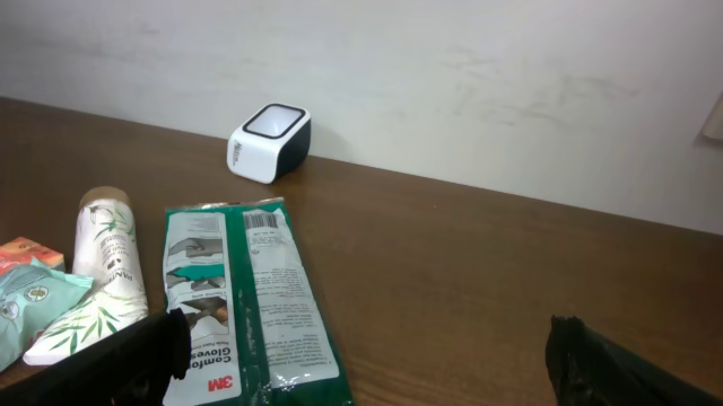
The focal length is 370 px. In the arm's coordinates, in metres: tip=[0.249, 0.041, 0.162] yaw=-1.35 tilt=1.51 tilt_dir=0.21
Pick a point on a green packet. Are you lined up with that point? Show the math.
Green packet: at (264, 354)
Spot straight below the gripper: below the image
Gap right in the image ≈ -0.056 m
Gap up in the image ≈ 0.118 m
Image right, in the arm's axes = (cos(yaw), sin(yaw)) = (cos(-1.35), sin(-1.35)) = (0.219, -0.976)
Image up, in the arm's axes = (-sin(yaw), cos(yaw)) = (0.976, 0.219)
Move = gap right × image right + gap up × image up = -0.056 × (0.219, -0.976) + 0.118 × (0.976, 0.219) = (0.103, 0.080) m
Goal = tip + move = (0.249, 0.041) + (0.103, 0.080) = (0.352, 0.121) m
Length of the move = √(0.103² + 0.080²) = 0.130 m
Lined up (within 0.02 m)? 0.130 ≥ 0.02, so no
